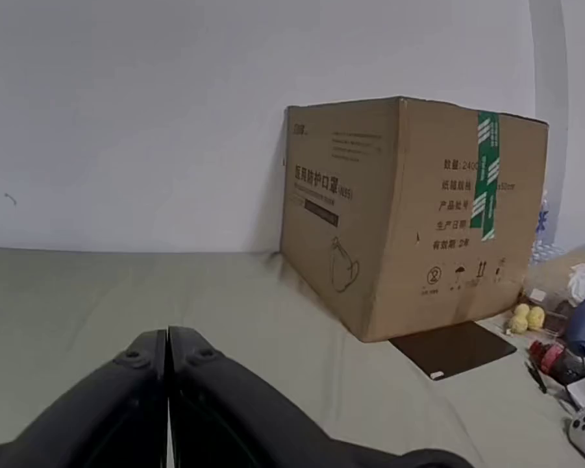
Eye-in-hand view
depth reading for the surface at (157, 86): 1004mm
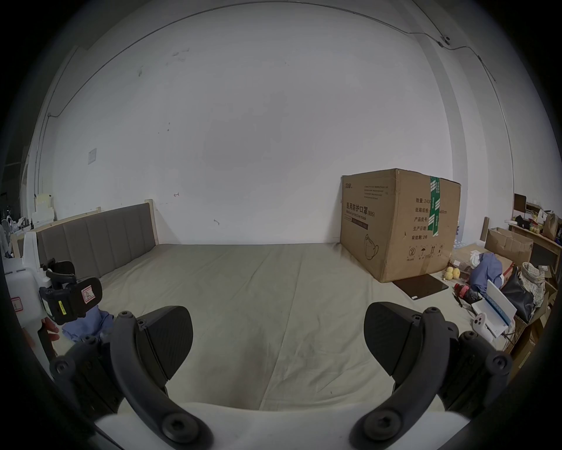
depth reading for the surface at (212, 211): 1151mm
